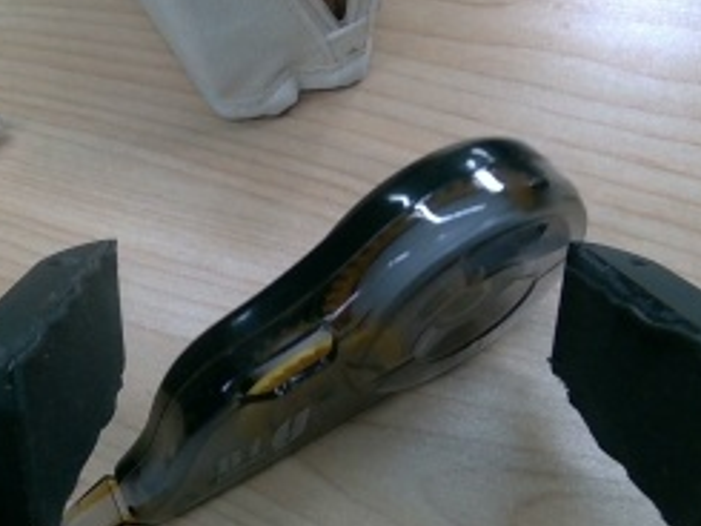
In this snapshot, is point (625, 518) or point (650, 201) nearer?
point (625, 518)

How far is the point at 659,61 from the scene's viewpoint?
16.1cm

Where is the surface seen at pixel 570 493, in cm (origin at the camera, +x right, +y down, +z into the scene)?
(3.8, 4.0, 11.4)

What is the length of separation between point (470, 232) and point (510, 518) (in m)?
0.053

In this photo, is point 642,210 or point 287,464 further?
point 642,210

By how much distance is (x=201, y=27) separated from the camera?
0.415ft

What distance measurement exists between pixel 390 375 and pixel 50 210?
0.095 metres

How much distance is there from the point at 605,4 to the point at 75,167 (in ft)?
0.483

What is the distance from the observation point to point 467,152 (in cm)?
8.3

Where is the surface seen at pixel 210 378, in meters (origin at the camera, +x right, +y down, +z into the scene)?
(-0.021, 0.018, 0.094)

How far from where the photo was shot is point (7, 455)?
6.3 cm

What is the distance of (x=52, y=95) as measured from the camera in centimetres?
16.6

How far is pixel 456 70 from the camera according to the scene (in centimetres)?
16.3

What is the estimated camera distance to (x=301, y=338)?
9.5cm

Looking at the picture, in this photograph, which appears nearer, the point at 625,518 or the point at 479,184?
the point at 479,184

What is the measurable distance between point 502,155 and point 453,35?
0.321ft

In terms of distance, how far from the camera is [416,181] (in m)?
0.087

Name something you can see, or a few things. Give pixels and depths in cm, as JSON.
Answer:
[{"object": "dark translucent correction-tape dispenser", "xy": [399, 284], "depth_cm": 9.4}]
